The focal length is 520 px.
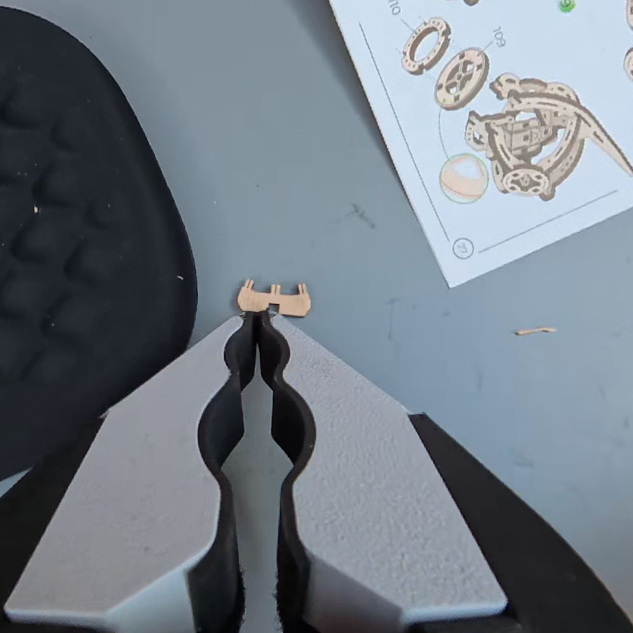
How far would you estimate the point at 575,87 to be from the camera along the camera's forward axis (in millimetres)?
173

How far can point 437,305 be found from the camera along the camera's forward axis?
0.163m

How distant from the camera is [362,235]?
0.163 meters

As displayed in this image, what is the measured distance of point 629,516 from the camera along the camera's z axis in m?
0.161

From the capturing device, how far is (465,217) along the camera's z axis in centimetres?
16.6

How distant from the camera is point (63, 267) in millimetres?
133

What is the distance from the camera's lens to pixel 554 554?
7.2 centimetres

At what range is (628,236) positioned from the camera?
6.82 inches
